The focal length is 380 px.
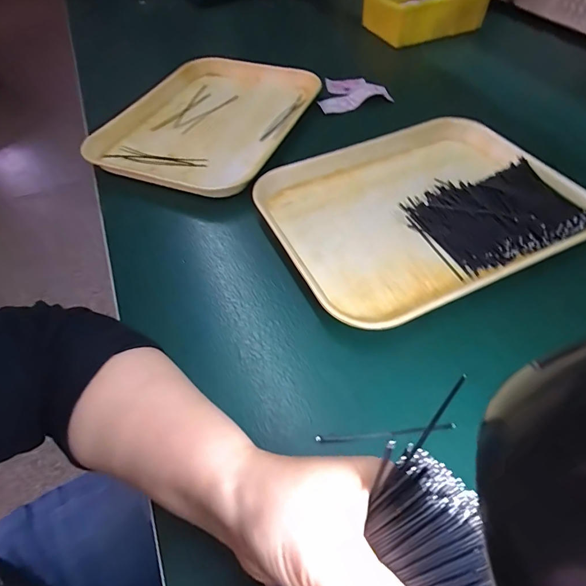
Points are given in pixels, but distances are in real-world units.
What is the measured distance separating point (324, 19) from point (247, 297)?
1.046 meters

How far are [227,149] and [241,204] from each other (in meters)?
0.116

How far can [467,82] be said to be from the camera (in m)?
0.585

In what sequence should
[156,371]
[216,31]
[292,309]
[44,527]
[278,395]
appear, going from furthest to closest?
[216,31] > [44,527] > [292,309] > [278,395] > [156,371]

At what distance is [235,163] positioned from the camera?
470 millimetres

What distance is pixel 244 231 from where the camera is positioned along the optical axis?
15.66 inches

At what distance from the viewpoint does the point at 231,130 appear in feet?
1.731

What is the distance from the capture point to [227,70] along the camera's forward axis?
1.958ft

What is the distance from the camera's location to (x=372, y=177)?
0.442 metres

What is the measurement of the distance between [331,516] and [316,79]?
1.815ft

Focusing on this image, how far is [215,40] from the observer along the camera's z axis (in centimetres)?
97.5

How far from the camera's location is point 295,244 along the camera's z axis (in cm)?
37.3

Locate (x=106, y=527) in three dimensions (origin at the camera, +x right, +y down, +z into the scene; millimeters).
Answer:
(-177, 223, 365)

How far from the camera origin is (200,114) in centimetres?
54.5

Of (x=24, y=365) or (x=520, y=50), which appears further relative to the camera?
(x=520, y=50)

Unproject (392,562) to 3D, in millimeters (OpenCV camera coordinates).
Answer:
(37, 102, 145)

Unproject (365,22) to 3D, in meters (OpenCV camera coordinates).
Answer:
(0.129, -0.482, 0.672)

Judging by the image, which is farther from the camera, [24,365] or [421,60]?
[421,60]

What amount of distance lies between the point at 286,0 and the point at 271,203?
853 millimetres

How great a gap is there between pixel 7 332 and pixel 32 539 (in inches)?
9.68

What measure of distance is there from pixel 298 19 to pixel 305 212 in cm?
91.2

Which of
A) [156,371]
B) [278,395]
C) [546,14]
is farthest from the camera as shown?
[546,14]

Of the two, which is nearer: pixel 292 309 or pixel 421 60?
pixel 292 309
